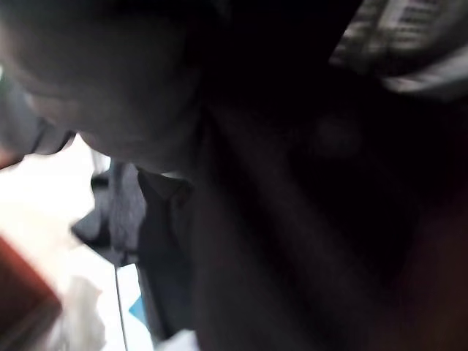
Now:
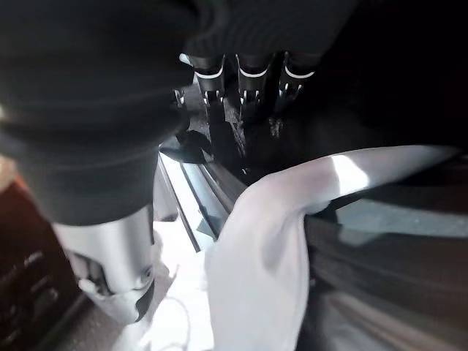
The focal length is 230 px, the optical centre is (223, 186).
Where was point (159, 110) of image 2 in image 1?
on the gripper
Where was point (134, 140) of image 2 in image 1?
on the gripper
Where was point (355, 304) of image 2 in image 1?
out of view
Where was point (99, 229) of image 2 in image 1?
moved
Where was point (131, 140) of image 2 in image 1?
on the gripper
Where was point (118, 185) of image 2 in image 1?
on the gripper
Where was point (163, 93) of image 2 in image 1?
on the gripper
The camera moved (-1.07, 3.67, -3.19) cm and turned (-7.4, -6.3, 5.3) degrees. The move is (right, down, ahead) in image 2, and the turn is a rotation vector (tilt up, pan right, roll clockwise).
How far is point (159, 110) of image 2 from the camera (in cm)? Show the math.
In image 1: it moves with the camera, so can't triangulate
Estimated depth ≈ 6.3 cm
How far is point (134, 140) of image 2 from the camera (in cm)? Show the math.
In image 1: it moves with the camera, so can't triangulate
Estimated depth ≈ 6.2 cm
